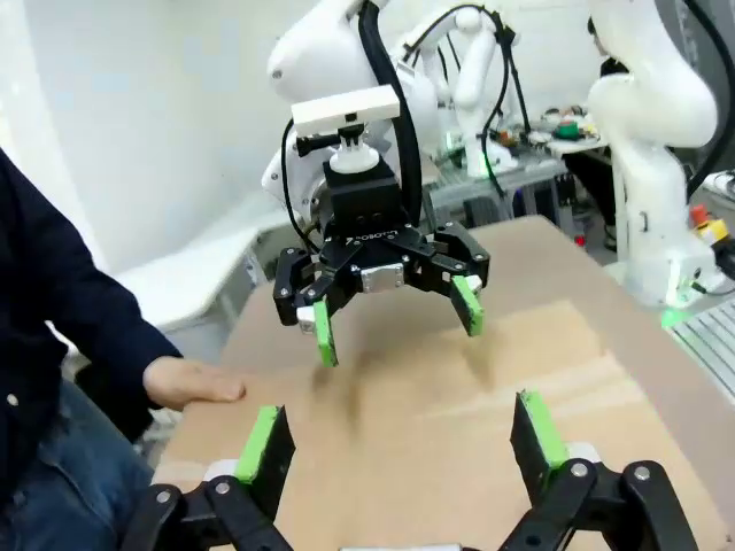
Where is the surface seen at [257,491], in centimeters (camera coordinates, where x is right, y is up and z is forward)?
(-2.9, -5.9, 10.6)

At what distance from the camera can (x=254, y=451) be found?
0.383ft

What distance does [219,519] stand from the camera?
0.285 ft

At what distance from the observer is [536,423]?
0.116 m

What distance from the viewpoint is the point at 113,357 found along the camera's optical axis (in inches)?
15.59

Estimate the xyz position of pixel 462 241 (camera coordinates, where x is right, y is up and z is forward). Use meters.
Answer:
(0.082, 0.034, 0.322)

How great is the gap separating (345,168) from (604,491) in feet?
0.913

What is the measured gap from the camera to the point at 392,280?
306mm

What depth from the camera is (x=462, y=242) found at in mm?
322

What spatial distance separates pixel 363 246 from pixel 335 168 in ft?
0.214

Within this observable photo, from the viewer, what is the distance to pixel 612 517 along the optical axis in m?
0.081

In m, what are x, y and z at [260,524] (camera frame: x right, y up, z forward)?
(-0.023, -0.055, 0.084)

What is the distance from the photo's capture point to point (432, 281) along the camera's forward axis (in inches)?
12.14

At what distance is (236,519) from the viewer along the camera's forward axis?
0.085 m
